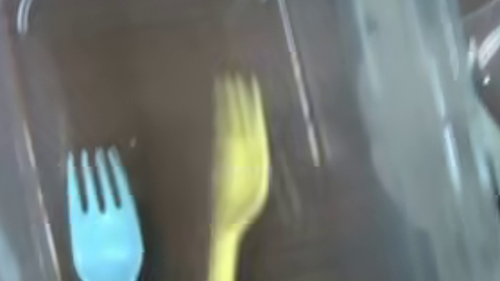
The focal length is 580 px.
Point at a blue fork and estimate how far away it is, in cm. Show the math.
Position in the image: (101, 204)
Edge pixels: (79, 277), (138, 270)
Size in pixels = sqrt((138 - 79)^2 + (277 - 270)^2) = 59 px
True size: about 2.1 cm
Depth = focal length * true size / size in pixels = 580 * 2.1 / 59 = 20.6 cm
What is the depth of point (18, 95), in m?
0.221
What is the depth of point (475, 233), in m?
0.282
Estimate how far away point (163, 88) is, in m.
0.239
